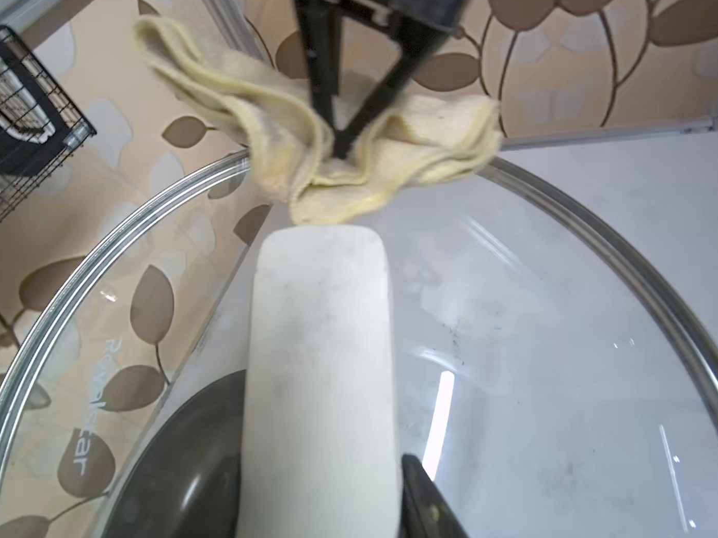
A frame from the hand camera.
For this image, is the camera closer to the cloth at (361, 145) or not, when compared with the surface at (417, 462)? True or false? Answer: false
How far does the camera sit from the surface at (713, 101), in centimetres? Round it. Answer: Close to 49cm.
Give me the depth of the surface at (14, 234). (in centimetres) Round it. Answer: Roughly 36cm.
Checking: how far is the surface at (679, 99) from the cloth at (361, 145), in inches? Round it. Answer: About 21in, straight-line.
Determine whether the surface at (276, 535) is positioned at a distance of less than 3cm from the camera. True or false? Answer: false
